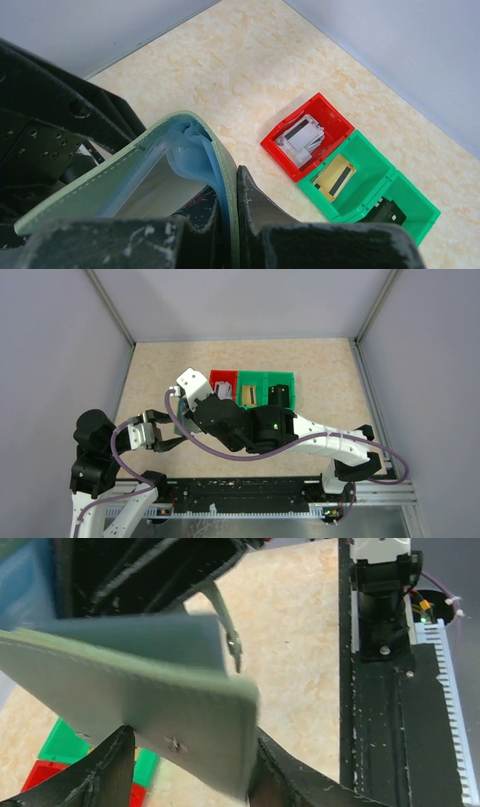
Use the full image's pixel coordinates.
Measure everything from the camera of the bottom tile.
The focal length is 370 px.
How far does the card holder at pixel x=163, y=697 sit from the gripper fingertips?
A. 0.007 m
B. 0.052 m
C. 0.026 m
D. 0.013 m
B.

